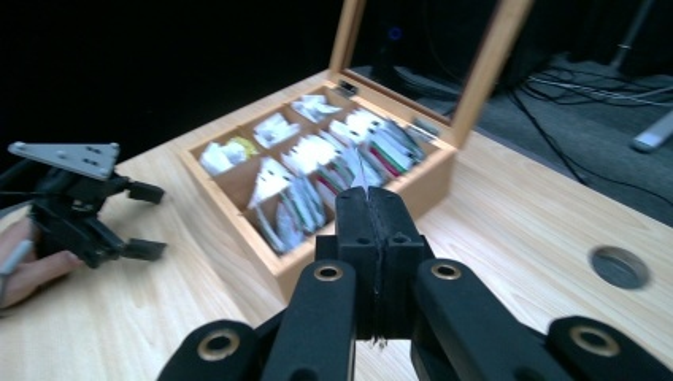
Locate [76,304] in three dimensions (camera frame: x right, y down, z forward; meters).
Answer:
(-0.276, 0.121, 0.365)

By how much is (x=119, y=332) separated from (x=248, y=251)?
0.15m

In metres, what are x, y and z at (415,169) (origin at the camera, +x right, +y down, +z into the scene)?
(0.080, -0.021, 0.350)

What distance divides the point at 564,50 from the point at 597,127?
67.6 cm

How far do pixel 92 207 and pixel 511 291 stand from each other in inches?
17.20

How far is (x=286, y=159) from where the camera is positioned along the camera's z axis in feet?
1.27

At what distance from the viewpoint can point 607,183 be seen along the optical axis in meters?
1.25

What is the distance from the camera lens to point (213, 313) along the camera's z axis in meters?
0.34

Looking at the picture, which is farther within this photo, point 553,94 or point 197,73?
point 553,94

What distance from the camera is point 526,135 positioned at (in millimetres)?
1481

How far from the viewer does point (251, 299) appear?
34.8 centimetres

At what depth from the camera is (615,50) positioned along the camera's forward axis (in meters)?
1.75

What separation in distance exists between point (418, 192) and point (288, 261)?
15.8 centimetres

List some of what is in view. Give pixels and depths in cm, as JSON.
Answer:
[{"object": "packet", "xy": [359, 175], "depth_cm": 33.7}]

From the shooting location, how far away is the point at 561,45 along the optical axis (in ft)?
6.01

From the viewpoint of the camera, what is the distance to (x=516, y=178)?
1.403ft

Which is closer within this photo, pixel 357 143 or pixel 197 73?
pixel 357 143

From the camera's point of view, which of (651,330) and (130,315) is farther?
(130,315)
